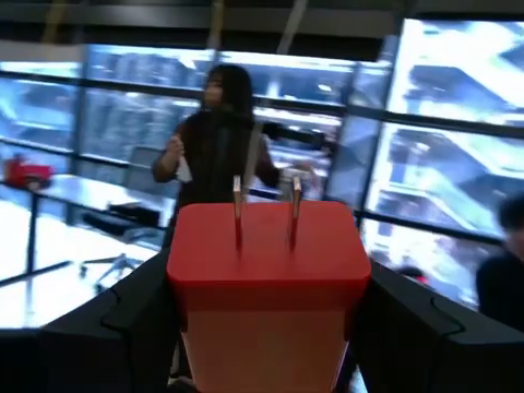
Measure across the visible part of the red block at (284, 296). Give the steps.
True size ≈ 4.3 cm
Opposite edges: (175, 296), (361, 296)
Apparent size = 361 − 175 = 186 px
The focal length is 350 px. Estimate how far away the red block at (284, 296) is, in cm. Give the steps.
Distance from the camera = focal length × true size / apparent size = 350 × 4.3 / 186 = 8.1 cm
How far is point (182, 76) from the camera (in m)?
3.44
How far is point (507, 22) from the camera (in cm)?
251.7
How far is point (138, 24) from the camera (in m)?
3.36
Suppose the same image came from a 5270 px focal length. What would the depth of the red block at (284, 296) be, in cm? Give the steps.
Distance from the camera = focal length × true size / apparent size = 5270 × 4.3 / 186 = 121.8 cm
